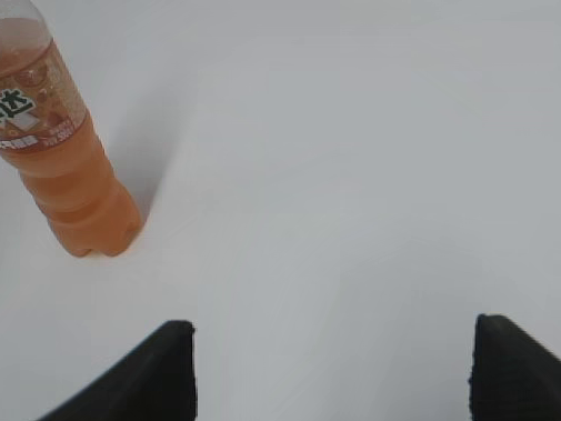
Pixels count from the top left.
> how far is the bottle at (x=37, y=117) in front of gripper along the direction its pointing
Use centimetres. No need to be exact.
That'd be 24 cm.
> Horizontal and vertical move so the jaws point at the bottle at (x=37, y=117) (centimetres)? No need to be exact.
Needs 17 cm left and 1 cm up to point at the bottle at (x=37, y=117).
